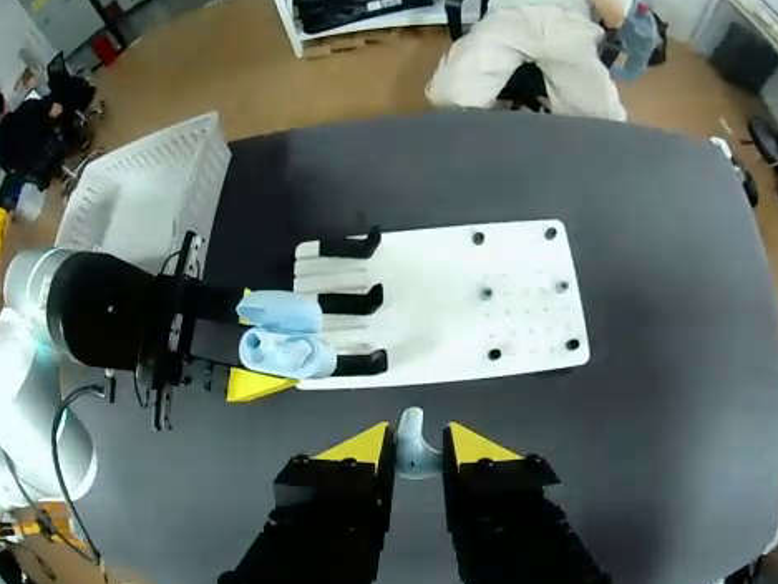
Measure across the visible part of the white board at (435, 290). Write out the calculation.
True size ≈ 15.7 cm
Opposite edges: (430, 230), (445, 382)
Size in pixels = √((445 − 430)² + (382 − 230)²) = 153 px
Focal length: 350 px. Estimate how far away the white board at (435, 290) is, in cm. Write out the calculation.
Distance = focal length × true size ÷ size in pixels = 350 × 15.7 ÷ 153 = 35.9 cm
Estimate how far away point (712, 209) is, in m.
0.38
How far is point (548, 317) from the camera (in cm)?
33.8
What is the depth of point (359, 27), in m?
1.42
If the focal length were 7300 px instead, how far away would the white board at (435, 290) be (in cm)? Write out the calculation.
Distance = focal length × true size ÷ size in pixels = 7300 × 15.7 ÷ 153 = 749.1 cm
